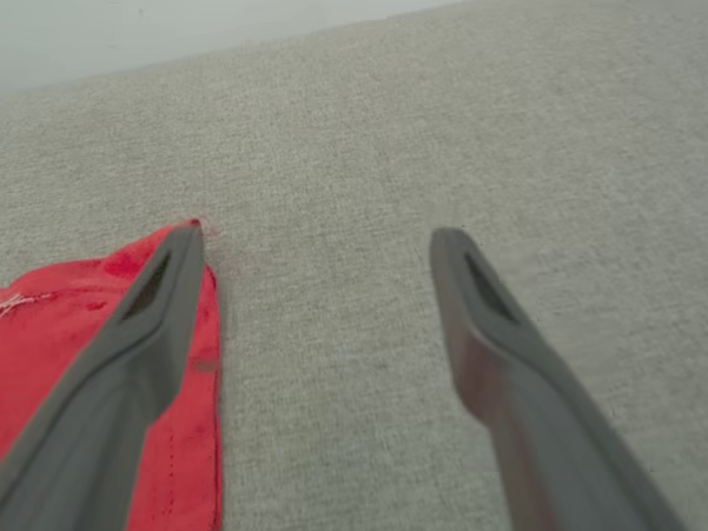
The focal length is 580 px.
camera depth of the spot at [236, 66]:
33.4 cm
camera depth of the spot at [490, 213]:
21.9 cm
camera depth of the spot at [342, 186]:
23.6 cm
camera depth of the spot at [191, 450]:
16.2 cm
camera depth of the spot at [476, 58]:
30.2 cm
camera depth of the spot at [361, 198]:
23.0 cm
